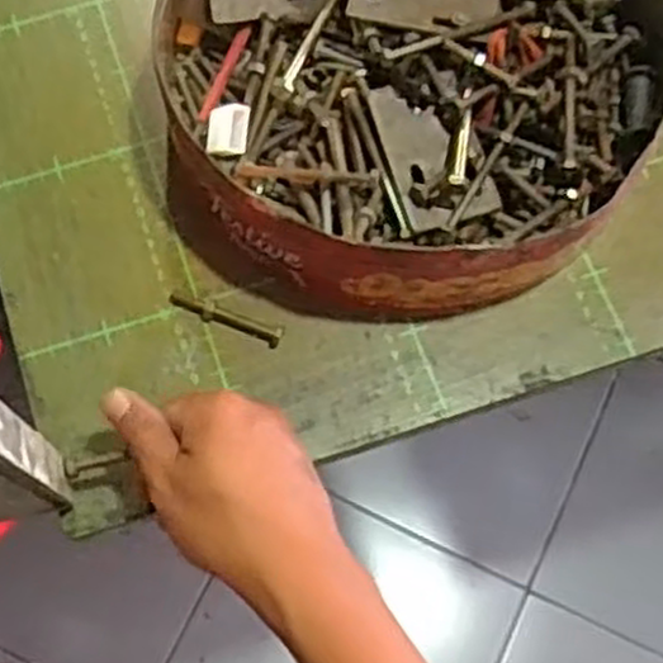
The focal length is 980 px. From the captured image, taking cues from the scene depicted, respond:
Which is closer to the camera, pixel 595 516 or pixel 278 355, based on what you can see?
pixel 278 355

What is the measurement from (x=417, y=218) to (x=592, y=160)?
0.09 m

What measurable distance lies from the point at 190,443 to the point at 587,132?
26.6 centimetres

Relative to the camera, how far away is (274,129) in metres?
0.53

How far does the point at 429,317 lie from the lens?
1.687 ft

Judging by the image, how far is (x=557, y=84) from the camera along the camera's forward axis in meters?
0.53

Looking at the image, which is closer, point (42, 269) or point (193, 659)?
point (42, 269)

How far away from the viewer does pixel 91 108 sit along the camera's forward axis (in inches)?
21.66

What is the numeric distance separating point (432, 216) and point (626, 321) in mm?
115

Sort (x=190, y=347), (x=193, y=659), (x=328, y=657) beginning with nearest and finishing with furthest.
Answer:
1. (x=328, y=657)
2. (x=190, y=347)
3. (x=193, y=659)

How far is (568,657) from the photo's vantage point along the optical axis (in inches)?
52.94

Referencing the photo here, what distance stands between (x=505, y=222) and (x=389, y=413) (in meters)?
0.12

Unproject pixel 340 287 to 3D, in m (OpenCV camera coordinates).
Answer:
(0.004, -0.022, 0.493)

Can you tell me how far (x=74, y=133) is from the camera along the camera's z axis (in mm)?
545

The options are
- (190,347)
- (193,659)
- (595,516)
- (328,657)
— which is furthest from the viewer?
(595,516)

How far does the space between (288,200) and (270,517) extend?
19.2cm

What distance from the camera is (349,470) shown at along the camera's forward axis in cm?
135.6

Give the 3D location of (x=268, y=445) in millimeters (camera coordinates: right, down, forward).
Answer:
(-28, 50, 424)

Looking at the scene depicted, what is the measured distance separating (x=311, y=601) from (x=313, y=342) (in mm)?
162

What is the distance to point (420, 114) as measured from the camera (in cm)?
52.0

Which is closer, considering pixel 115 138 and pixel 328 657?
pixel 328 657

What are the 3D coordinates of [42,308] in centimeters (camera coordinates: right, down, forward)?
(-15.3, -1.2, 50.7)

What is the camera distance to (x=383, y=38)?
1.732 ft
